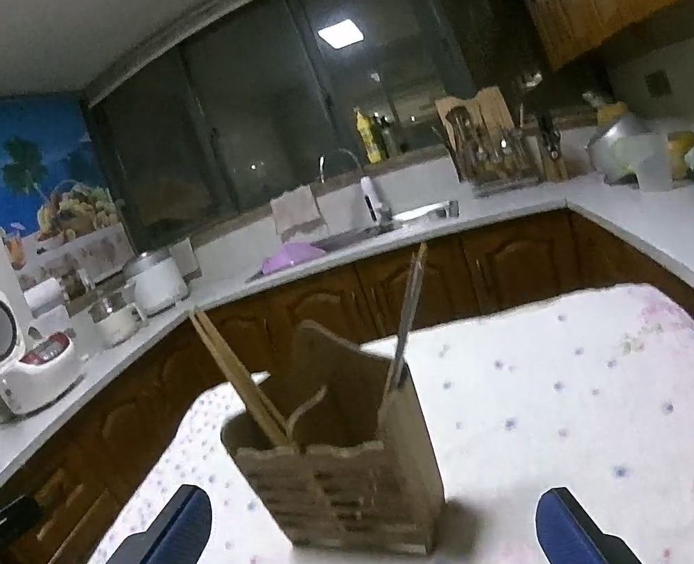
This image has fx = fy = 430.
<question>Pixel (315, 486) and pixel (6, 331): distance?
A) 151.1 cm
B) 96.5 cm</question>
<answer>A)</answer>
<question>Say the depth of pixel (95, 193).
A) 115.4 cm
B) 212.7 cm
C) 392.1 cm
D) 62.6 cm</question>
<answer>B)</answer>
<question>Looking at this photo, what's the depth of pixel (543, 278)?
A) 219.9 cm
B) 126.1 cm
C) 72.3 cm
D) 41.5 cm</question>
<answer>B)</answer>
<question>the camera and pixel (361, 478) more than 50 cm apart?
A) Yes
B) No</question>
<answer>B)</answer>
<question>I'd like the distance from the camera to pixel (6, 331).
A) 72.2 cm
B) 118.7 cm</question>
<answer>B)</answer>
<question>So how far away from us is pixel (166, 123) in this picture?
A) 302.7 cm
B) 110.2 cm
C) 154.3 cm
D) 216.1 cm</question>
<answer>D)</answer>
